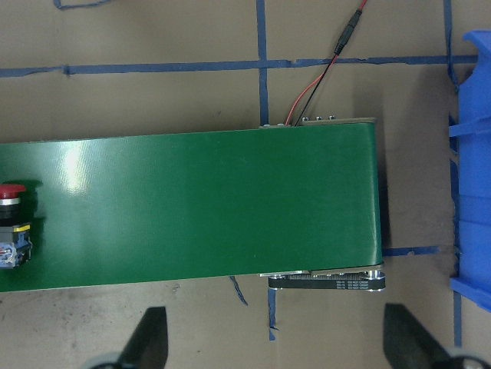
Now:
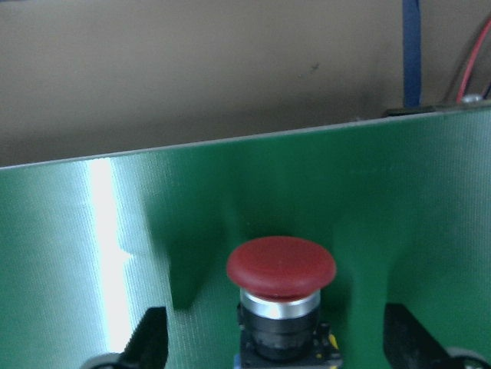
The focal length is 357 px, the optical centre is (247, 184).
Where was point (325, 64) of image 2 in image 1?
[223, 111]
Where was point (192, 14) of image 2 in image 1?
[162, 85]
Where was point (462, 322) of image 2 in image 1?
[264, 218]
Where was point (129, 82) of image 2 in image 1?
[130, 113]
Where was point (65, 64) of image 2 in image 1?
[100, 103]
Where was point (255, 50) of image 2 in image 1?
[190, 103]
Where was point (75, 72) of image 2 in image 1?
[104, 107]
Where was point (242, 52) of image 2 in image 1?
[185, 103]
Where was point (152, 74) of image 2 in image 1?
[141, 110]
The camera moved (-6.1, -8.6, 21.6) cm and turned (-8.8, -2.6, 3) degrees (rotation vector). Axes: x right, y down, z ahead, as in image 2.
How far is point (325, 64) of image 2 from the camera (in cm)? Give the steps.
In image 1: (223, 111)
Lens distortion: small
Without the rotation = (223, 111) rotated by (8.8, 2.6, -3) degrees = (233, 53)
Disparity in x = 233 - 325 = -92 px
Pixels from centre = 233 - 247 = -14 px
Depth = (focal length × move right - pixels from centre × move ahead) / disparity = (357 × (-6.1) - (-14) × 21.6) / (-92) = (-2177.7 - (-302.4)) / (-92) = -1875.3 / (-92) = 20.4 cm
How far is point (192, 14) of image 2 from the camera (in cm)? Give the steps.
In image 1: (162, 85)
Lens distortion: small
Without the rotation = (162, 85) rotated by (8.8, 2.6, -3) degrees = (168, 29)
Disparity in x = 168 - 192 = -24 px
Pixels from centre = 168 - 247 = -79 px
Depth = (focal length × move right - pixels from centre × move ahead) / disparity = (357 × (-6.1) - (-79) × 21.6) / (-24) = (-2177.7 - (-1706.4)) / (-24) = -471.3 / (-24) = 19.6 cm
